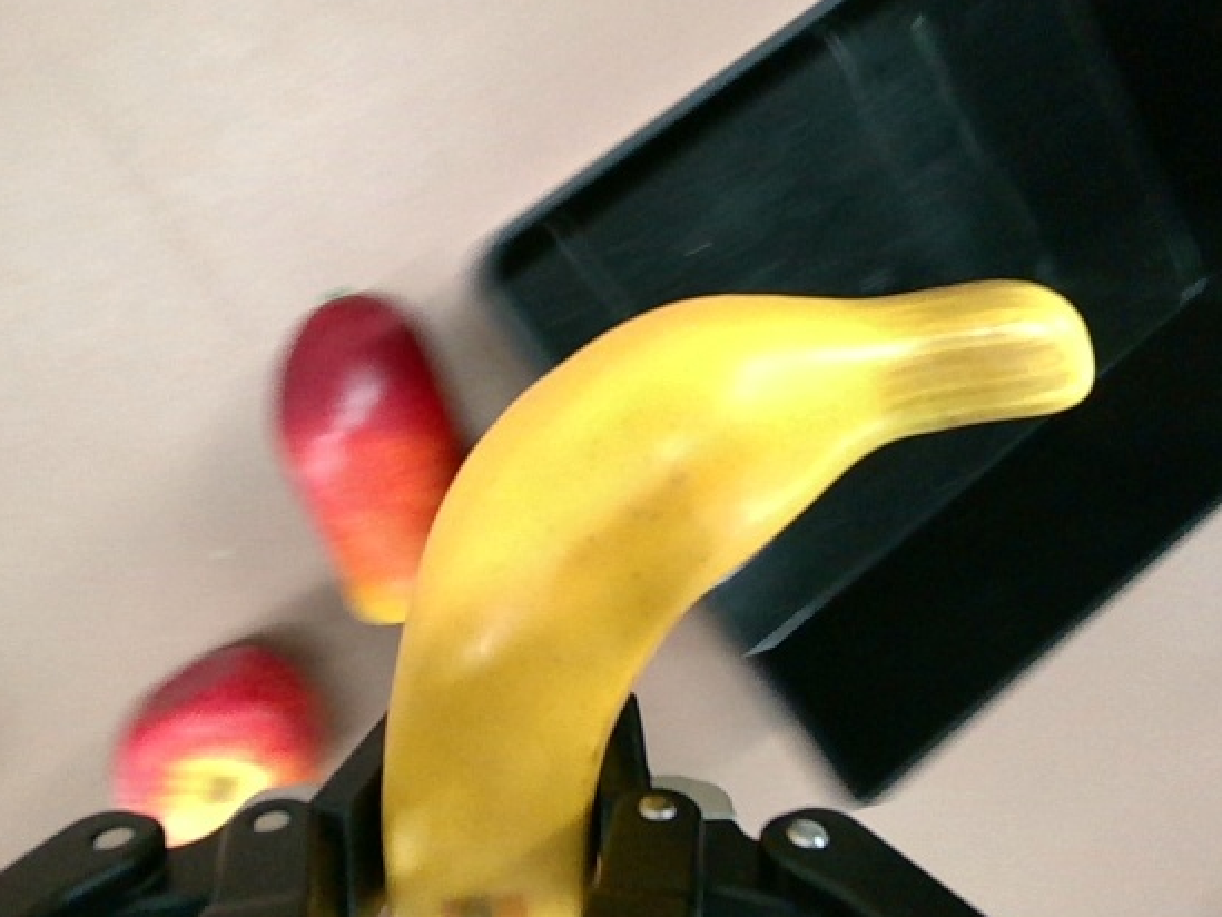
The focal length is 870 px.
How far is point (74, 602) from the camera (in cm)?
32.7
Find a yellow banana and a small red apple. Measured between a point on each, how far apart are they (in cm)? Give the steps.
Yellow banana: at (673, 446), depth ~ 10.6 cm
Small red apple: at (228, 731), depth ~ 29.3 cm
Offset in the image plane ~ 16.5 cm
Depth offset = 29.3 - 10.6 = 18.7 cm
Distance = sqrt(offset in the image plane**2 + depth offset**2) = sqrt(16.5**2 + 18.7**2) = 24.9 cm
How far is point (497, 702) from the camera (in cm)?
11.0
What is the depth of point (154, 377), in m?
0.322
